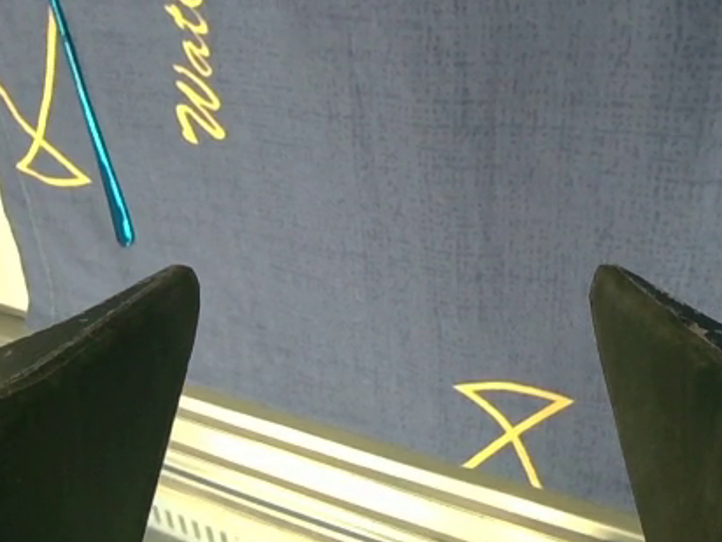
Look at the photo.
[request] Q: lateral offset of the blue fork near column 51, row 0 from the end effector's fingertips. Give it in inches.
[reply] 6.2in left
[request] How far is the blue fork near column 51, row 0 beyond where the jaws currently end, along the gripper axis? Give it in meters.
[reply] 0.182m
